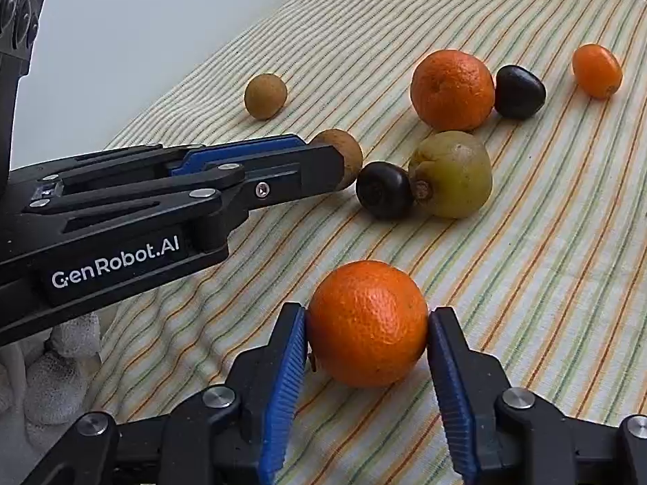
If a waterline drawn on the image rose steadily from its bottom edge, which of the small brown round fruit at column 265, row 93 or the slightly smaller orange at column 365, row 314 would it reach first?
Answer:
the slightly smaller orange
If the small brown round fruit at column 265, row 93 were shoved straight toward the slightly smaller orange at column 365, row 314, which way would it slide in the camera's view, right or left?
Answer:
right
Looking at a see-through print of this image from behind, is the small brown round fruit at column 265, row 93 to the left or right of the slightly smaller orange at column 365, row 314?
Answer:
right
